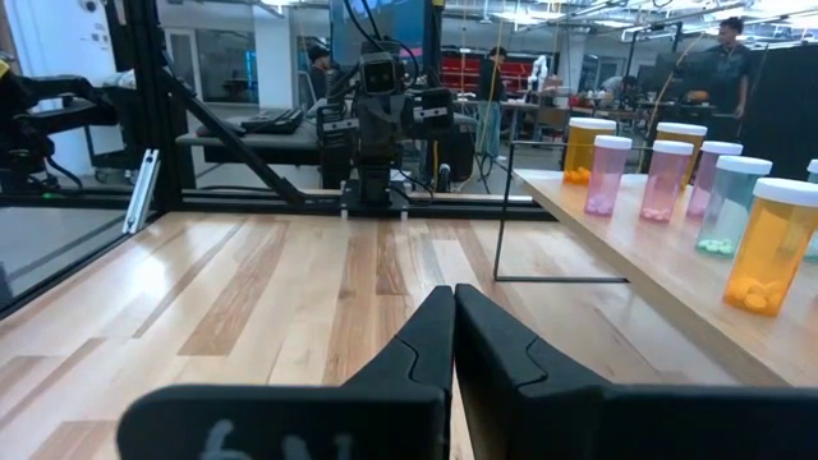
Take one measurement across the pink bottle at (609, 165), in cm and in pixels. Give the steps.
Actual size ≈ 6.4 cm
Edge pixels: (602, 214), (614, 137)
Size in pixels = √((614 - 602)² + (214 - 137)²) = 78 px
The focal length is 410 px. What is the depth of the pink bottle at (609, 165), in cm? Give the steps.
Depth = focal length · actual size / size in pixels = 410 · 6.4 / 78 = 33.6 cm
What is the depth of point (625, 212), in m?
0.347
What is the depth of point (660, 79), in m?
4.281
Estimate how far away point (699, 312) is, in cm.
19.6
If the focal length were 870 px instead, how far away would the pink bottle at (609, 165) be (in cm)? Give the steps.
Depth = focal length · actual size / size in pixels = 870 · 6.4 / 78 = 71.4 cm
